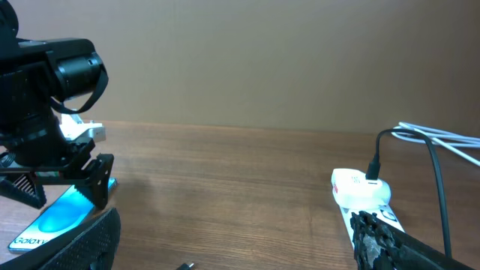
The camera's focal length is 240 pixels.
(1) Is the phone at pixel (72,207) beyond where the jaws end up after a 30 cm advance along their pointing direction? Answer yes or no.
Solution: no
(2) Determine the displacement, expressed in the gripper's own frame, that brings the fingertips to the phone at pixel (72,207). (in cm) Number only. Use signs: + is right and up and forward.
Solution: (-24.7, -17.6, 20.7)
